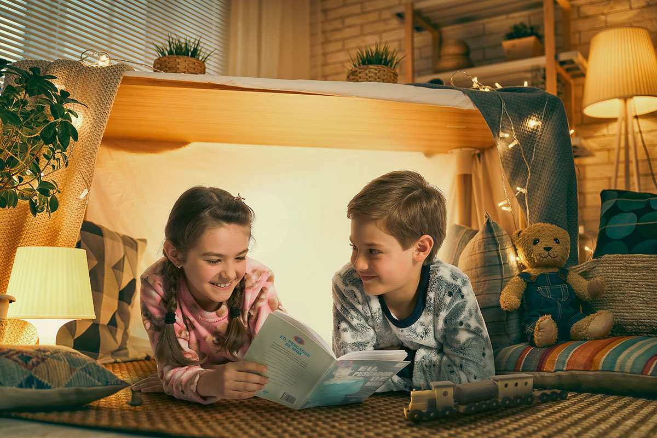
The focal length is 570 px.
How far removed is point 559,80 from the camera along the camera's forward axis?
2.37m

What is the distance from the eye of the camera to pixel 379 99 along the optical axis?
1552 millimetres

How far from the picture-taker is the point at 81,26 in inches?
91.6

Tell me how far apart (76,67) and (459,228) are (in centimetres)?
120

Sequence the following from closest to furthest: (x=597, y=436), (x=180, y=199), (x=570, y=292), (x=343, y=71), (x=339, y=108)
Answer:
(x=597, y=436) < (x=180, y=199) < (x=570, y=292) < (x=339, y=108) < (x=343, y=71)

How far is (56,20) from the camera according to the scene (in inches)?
86.7

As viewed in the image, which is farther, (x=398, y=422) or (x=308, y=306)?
(x=308, y=306)

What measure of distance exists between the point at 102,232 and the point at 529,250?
120cm

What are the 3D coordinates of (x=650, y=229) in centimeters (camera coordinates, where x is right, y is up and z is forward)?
(74, -2, 131)

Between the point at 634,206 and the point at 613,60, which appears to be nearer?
the point at 634,206

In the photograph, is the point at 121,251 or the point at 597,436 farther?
the point at 121,251

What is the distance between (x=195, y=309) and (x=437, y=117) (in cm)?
95

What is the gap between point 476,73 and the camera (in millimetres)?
2492

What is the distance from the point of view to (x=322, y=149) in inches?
81.4

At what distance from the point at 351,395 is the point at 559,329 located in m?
0.59

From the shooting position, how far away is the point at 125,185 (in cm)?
195

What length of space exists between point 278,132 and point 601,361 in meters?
1.19

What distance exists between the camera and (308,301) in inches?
78.9

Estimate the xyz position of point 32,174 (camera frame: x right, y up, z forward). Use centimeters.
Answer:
(-63, 9, 121)

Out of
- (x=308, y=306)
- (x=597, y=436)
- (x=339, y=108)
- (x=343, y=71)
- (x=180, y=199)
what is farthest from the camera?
(x=343, y=71)

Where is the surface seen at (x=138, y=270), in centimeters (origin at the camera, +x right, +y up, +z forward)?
(-61, -16, 182)

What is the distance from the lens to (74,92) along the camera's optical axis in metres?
1.41

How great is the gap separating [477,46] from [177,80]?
1.72 meters
